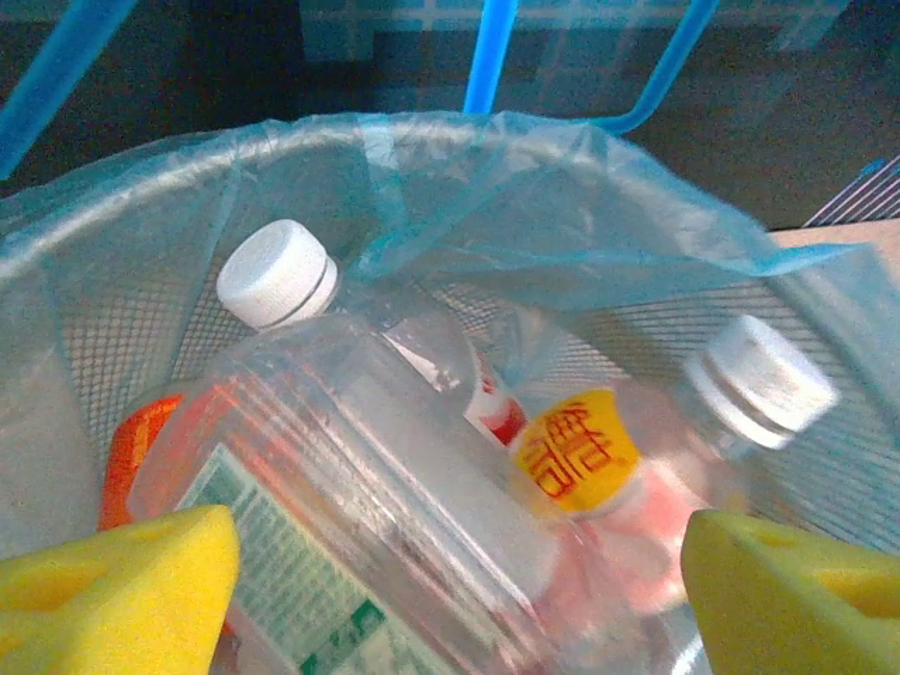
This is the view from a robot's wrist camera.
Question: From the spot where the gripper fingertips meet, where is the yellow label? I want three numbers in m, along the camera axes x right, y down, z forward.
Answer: (0.033, -0.003, 0.056)

